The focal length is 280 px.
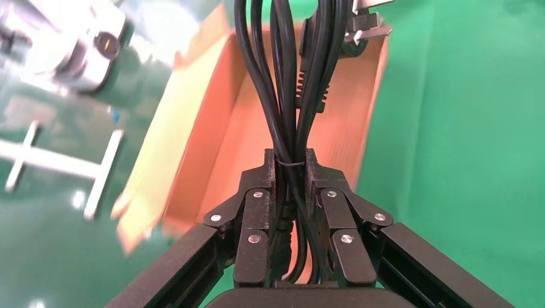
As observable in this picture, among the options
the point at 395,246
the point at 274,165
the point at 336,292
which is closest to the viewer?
the point at 336,292

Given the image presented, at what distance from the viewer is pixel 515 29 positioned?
255 millimetres

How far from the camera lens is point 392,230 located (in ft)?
0.33

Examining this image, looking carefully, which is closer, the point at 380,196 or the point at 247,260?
the point at 247,260

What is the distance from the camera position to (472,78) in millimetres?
258

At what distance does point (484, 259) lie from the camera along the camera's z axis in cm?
21.8

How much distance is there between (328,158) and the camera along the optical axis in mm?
278

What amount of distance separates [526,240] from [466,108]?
11.7 centimetres

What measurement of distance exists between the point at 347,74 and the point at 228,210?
9.24 inches

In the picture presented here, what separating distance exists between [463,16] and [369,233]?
0.943 ft

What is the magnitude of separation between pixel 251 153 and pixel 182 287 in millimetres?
251

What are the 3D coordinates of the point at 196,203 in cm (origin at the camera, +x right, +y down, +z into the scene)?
(-9.3, 5.6, 33.9)

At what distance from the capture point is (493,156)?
0.772 ft

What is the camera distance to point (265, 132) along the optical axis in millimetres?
335

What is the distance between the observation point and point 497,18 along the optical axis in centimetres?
26.4

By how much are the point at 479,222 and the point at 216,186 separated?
0.27m

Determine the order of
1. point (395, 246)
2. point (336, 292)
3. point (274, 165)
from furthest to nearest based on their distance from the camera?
point (274, 165) → point (395, 246) → point (336, 292)

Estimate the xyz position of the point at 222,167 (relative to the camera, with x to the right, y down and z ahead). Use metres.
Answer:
(-0.063, 0.013, 0.350)

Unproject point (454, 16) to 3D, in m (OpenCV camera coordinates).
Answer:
(0.184, -0.144, 0.281)

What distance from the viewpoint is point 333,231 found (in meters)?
0.10

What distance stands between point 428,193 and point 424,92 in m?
0.10

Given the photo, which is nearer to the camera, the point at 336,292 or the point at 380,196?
the point at 336,292

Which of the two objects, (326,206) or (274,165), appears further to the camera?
(274,165)
